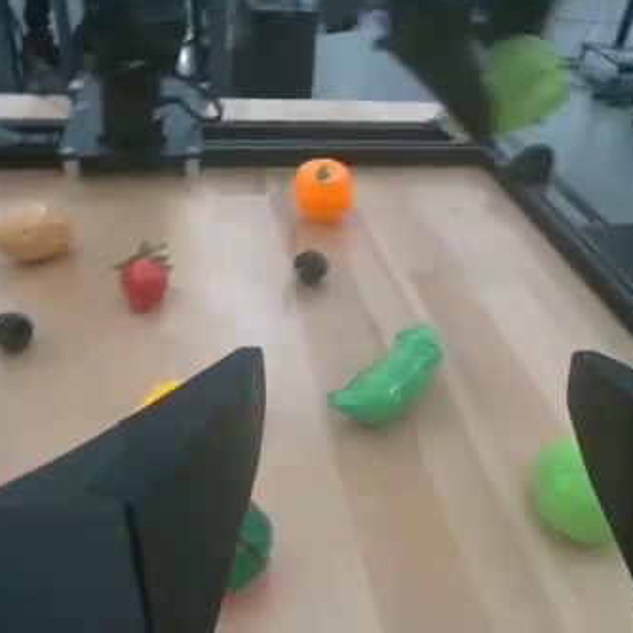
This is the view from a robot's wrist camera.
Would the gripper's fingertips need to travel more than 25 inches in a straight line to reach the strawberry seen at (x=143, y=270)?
no
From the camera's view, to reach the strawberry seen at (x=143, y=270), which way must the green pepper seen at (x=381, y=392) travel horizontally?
left
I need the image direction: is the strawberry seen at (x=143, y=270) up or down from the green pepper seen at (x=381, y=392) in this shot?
up
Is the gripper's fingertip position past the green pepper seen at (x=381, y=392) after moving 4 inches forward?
no
